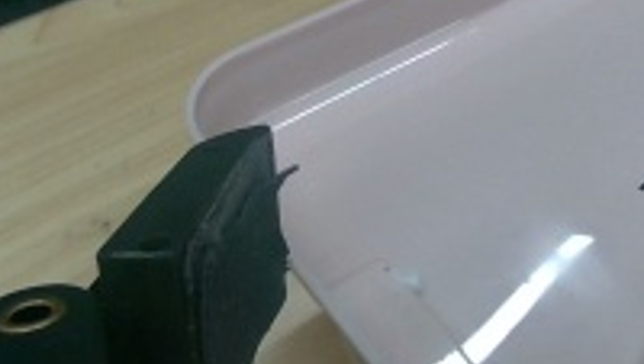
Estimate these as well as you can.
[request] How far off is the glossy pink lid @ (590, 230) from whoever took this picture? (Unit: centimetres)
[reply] 18.7 centimetres
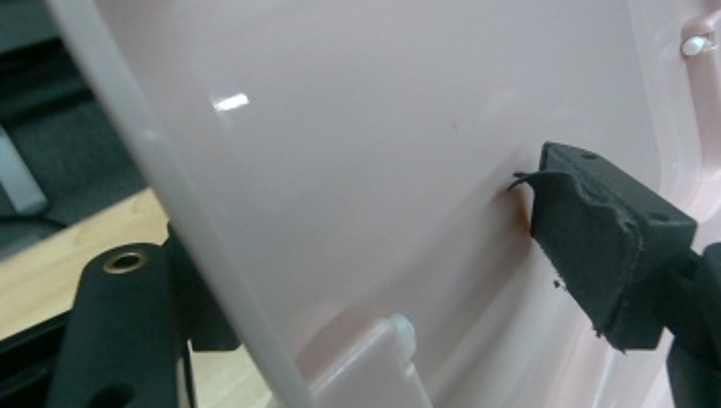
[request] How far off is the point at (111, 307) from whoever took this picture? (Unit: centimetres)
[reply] 6.3 centimetres
